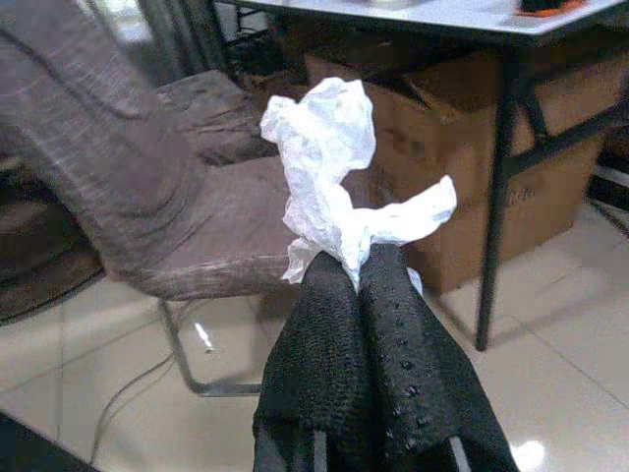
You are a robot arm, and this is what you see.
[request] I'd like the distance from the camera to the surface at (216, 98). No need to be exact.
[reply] The depth is 49 inches.
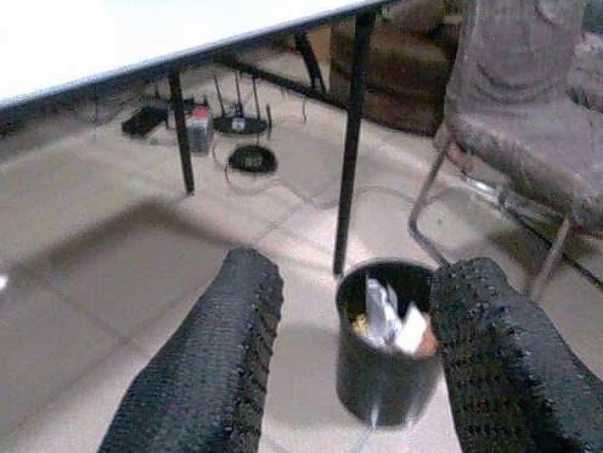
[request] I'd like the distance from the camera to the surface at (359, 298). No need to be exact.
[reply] The depth is 38 inches.
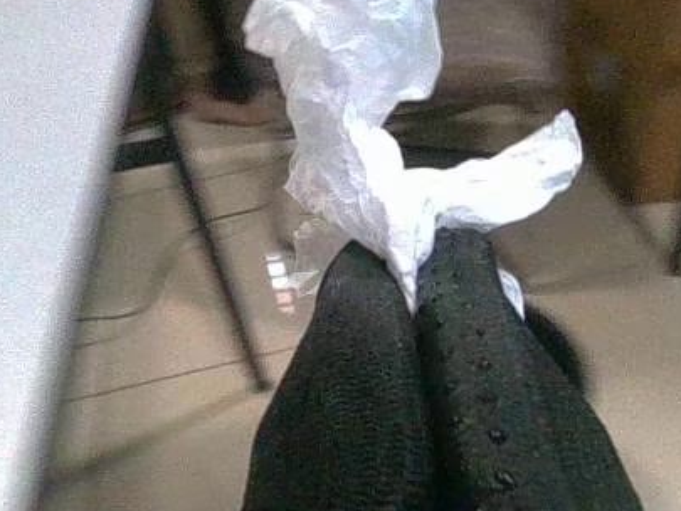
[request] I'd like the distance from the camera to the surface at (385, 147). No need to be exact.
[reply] The depth is 4 inches.
